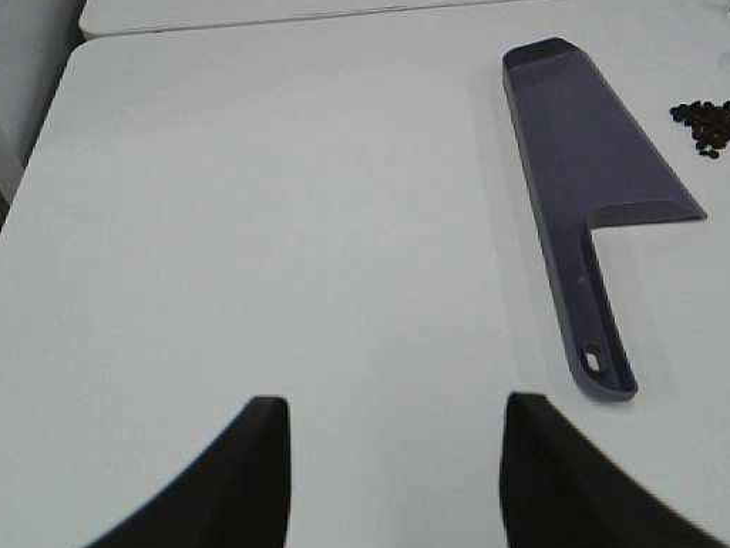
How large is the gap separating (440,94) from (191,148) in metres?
0.214

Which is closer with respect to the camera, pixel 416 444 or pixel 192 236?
pixel 416 444

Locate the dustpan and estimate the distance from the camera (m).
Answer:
(588, 164), 0.527 m

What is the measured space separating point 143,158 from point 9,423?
236mm

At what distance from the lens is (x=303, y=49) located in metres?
0.663

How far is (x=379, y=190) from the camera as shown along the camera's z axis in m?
0.530

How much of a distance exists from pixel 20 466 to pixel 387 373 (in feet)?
0.697

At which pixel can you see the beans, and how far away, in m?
(712, 124), 0.547 m

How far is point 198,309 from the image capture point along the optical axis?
1.540ft

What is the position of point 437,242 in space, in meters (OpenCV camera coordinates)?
(0.051, -0.022, 0.491)

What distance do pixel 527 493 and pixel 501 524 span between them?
28.0 cm

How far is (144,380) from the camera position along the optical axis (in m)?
0.437

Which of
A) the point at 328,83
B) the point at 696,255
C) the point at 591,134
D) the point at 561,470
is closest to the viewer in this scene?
the point at 561,470

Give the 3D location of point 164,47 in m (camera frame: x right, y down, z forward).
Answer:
(-0.191, -0.216, 0.680)

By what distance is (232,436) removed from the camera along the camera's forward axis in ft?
0.330

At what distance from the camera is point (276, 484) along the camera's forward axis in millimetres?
109

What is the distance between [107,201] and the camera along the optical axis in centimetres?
54.5

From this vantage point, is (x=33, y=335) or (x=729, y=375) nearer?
(x=729, y=375)

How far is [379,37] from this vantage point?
666 millimetres
